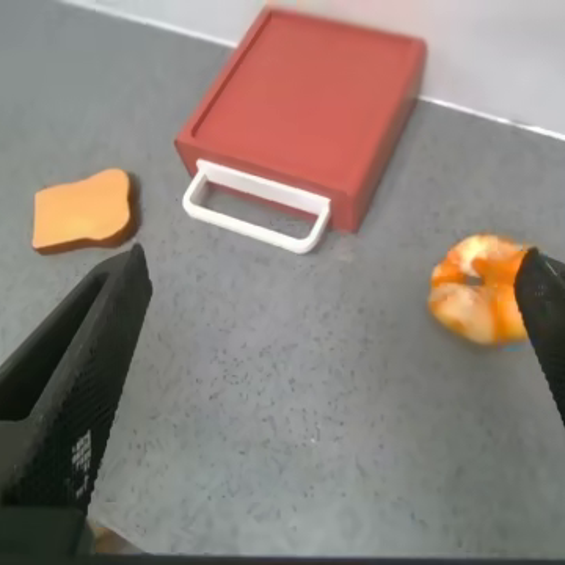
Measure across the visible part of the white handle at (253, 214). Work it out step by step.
True span ~ 5.9 cm
Edges: (247, 234), (265, 179)
Span in the image = sqrt((265 - 247)**2 + (234 - 179)**2) = 58 px
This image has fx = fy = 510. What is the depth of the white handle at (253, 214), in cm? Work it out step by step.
Distance from the camera = focal length * true span / span in the image = 510 * 5.9 / 58 = 51.9 cm
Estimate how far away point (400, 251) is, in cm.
52.3
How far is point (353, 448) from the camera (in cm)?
44.7
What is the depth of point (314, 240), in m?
0.492
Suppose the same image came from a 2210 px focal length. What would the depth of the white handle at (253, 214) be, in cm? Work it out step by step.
Distance from the camera = focal length * true span / span in the image = 2210 * 5.9 / 58 = 224.8 cm
